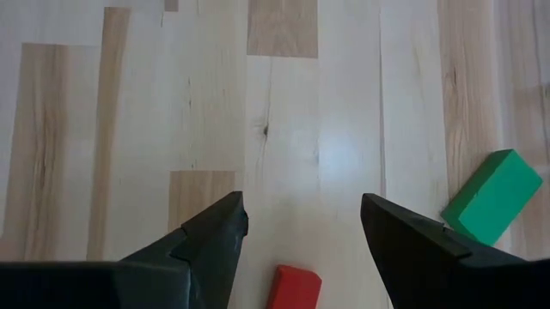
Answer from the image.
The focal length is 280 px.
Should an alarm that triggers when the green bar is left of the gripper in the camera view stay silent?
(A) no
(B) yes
B

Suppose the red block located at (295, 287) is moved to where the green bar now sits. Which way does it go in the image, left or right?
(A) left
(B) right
B

